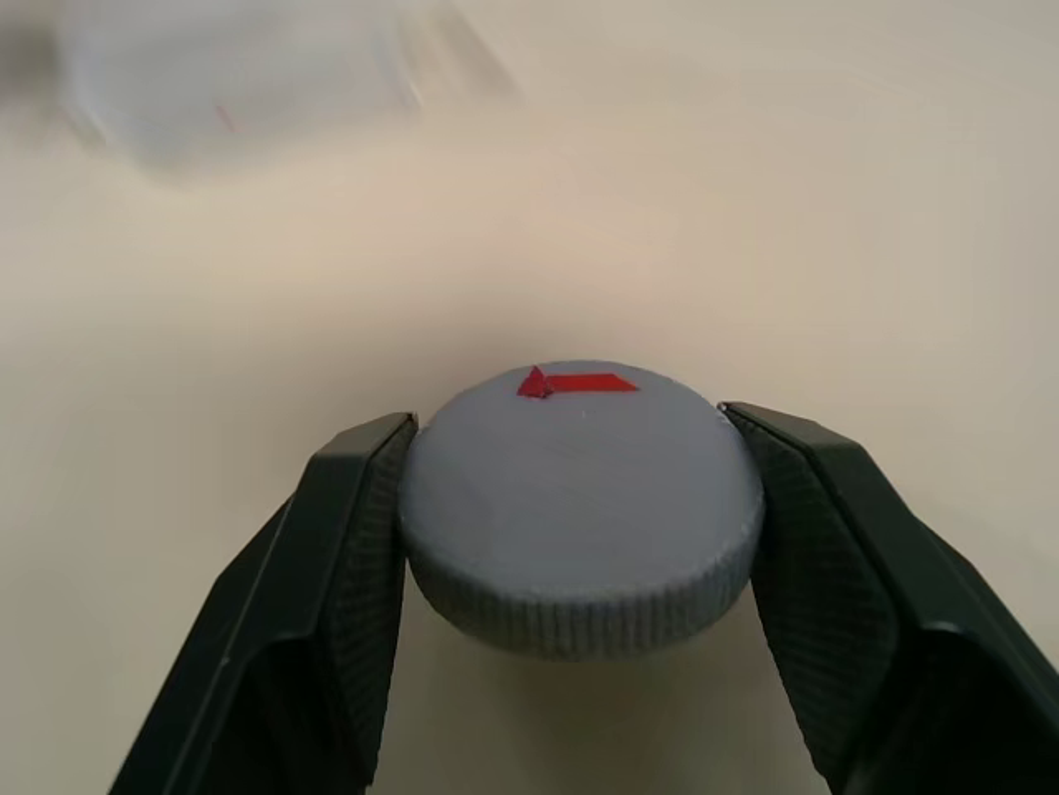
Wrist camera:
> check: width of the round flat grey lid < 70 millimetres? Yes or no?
yes
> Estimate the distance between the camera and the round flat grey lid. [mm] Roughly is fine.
about 77 millimetres
